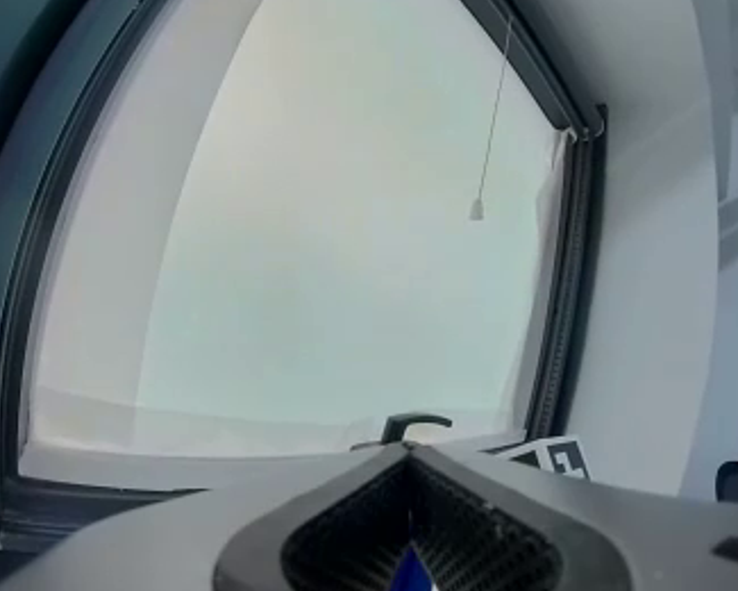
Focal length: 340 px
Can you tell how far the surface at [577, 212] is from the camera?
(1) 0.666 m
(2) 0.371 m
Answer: (1) 0.666 m
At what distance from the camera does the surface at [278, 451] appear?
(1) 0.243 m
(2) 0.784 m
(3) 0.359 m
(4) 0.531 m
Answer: (3) 0.359 m
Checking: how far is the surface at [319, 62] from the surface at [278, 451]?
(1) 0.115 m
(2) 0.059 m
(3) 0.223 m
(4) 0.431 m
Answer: (4) 0.431 m
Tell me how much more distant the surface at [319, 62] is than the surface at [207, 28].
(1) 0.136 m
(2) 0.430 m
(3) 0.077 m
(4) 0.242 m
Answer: (3) 0.077 m
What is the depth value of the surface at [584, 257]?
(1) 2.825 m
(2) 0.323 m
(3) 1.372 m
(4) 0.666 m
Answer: (4) 0.666 m
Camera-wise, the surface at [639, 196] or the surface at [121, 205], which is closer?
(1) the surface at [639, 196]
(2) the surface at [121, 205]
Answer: (2) the surface at [121, 205]
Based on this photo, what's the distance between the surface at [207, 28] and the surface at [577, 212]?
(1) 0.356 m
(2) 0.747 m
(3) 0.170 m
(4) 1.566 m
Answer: (2) 0.747 m
